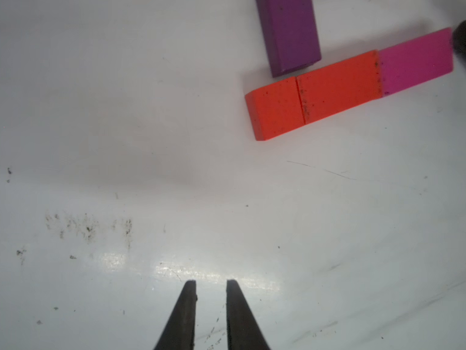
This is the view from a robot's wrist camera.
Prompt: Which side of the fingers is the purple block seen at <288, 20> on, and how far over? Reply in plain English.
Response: About 0.044 metres to the right, I think.

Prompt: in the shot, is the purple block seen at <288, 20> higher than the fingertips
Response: Yes.

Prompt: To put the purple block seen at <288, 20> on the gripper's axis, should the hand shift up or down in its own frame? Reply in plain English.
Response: To aim directly at the purple block seen at <288, 20>, the end effector must shift, in its own frame, up.

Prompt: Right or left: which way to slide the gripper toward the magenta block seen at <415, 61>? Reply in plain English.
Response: Right, no doubt.

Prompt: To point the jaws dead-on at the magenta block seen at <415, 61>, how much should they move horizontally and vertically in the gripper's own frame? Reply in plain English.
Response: It's 0.135 metres to the right and 0.091 metres up in the gripper's frame.

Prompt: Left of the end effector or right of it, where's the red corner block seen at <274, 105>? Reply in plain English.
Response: Right!

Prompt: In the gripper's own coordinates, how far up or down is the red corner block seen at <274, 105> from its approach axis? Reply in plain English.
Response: Offset is 0.069 metres up.

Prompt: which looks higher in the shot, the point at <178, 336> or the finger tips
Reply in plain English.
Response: In the shot, the finger tips appear higher than the point at <178, 336>.

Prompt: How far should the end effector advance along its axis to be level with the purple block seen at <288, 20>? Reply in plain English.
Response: Close to 0.081 metres.

